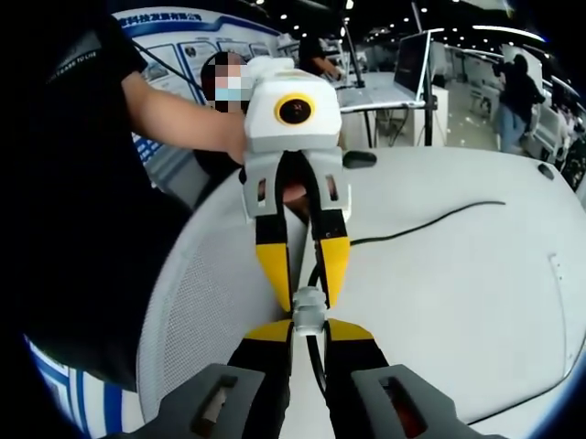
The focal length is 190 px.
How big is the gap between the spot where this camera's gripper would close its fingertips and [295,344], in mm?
158

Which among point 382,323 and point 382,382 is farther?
point 382,323

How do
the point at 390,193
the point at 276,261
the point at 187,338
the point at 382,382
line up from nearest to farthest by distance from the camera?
the point at 382,382, the point at 276,261, the point at 187,338, the point at 390,193

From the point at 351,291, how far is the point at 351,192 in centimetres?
23.7

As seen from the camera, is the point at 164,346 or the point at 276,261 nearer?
the point at 276,261

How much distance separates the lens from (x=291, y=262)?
368 millimetres

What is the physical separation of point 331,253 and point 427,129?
746 millimetres

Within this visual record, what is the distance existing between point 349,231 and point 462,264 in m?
0.224

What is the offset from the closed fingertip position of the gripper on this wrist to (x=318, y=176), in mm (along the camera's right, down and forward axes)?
(9, -102, 25)

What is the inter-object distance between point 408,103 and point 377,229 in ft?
1.285

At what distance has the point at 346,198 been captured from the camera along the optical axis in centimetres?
14.5

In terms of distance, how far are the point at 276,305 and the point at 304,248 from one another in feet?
0.437

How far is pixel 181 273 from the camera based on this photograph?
0.751 feet

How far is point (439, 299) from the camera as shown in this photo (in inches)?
8.71

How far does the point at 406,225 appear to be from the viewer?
12.94 inches

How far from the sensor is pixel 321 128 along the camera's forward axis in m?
0.133

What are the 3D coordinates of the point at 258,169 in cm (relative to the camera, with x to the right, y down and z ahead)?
(-3.5, -4.7, 15.1)

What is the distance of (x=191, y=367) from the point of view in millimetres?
170

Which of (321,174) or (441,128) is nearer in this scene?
(321,174)

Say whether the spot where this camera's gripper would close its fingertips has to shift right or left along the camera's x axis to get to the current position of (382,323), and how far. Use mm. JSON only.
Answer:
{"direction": "right", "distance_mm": 109}

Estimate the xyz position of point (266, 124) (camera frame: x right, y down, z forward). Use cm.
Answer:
(-2.5, -7.4, 12.6)

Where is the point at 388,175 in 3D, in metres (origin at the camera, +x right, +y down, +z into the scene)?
(0.218, -0.130, 0.439)

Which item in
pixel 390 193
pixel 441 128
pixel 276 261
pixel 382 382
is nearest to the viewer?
pixel 382 382

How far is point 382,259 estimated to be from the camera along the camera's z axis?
11.79 inches

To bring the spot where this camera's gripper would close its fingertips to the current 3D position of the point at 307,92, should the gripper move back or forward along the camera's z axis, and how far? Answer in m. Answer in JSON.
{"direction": "back", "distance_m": 0.019}

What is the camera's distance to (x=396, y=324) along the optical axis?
0.728 ft

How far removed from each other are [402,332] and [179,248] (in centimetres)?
33.1
